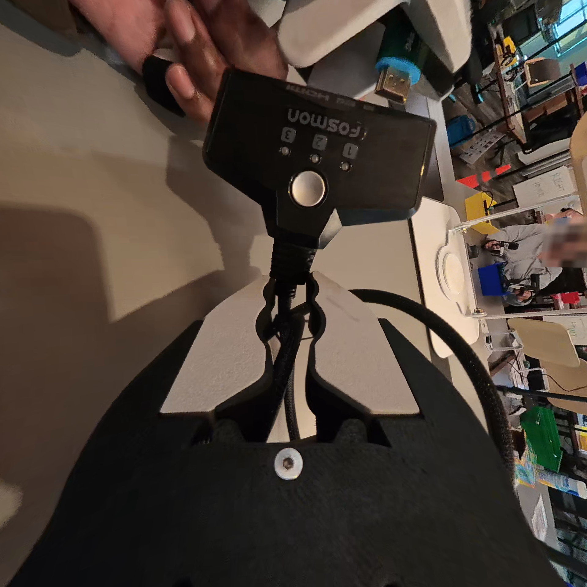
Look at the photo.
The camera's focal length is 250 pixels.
**For my depth test, please say which of the black switch box near (317, 152) and point (258, 70) is the farther object.**
Point (258, 70).

**In terms of distance to the camera, which is greater: point (279, 229) or point (104, 213)?**
Point (104, 213).

**Report the depth difference of point (179, 214) with respect to point (184, 482).**
Approx. 113 millimeters.

**Compute the depth of point (522, 458) in camera coordinates.**
Approx. 1330 millimeters.

**depth of point (249, 294)**
Approx. 109 millimeters.

**What is the true 3D distance from the black switch box near (317, 152) to point (522, 458)?**
Approx. 1979 millimeters.

